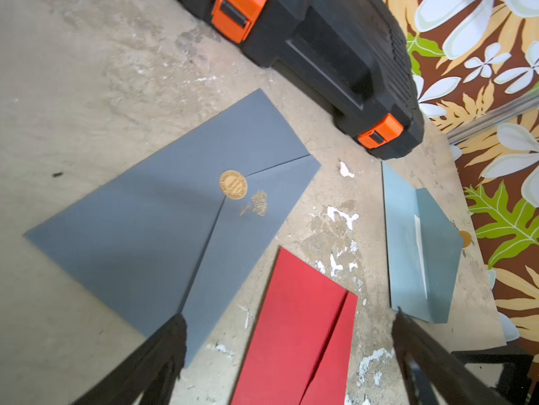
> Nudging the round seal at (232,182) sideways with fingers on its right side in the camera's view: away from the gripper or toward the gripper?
away from the gripper
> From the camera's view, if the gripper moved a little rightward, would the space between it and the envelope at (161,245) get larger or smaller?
larger
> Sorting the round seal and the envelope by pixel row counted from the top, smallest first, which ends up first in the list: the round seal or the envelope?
the round seal
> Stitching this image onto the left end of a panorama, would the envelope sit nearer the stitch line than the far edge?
no
